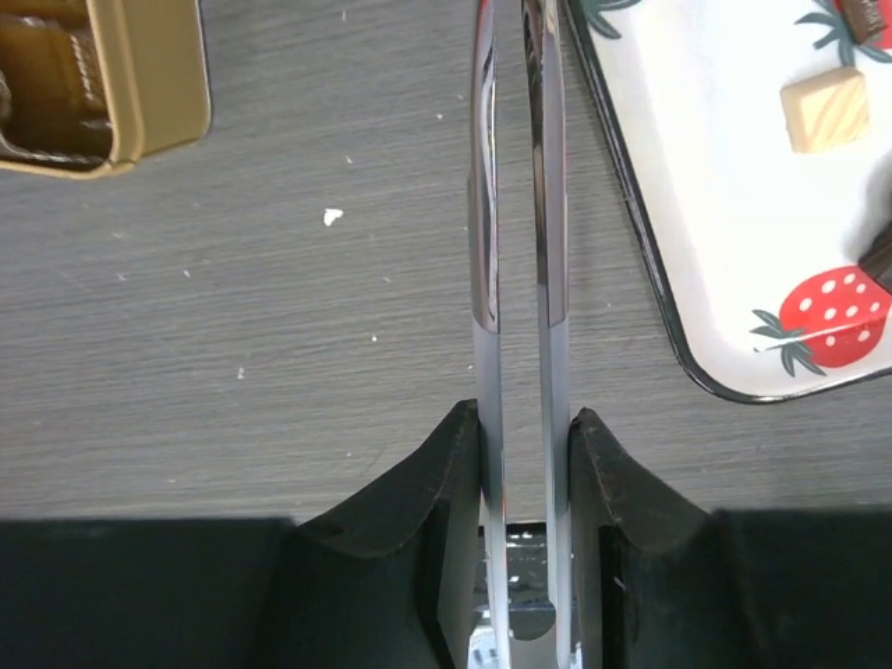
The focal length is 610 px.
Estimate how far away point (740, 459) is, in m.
0.320
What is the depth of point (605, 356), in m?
0.296
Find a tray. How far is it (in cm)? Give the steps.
Location: (758, 216)
Endpoints: (851, 41), (851, 381)
Span in the image = 381 - 41 = 340 px
Real span ≈ 14.2 cm
Distance = focal length · real span / span in the image = 610 · 14.2 / 340 = 25.5 cm
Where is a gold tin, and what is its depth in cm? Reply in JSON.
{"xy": [28, 38], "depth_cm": 21.7}
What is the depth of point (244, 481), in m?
0.352
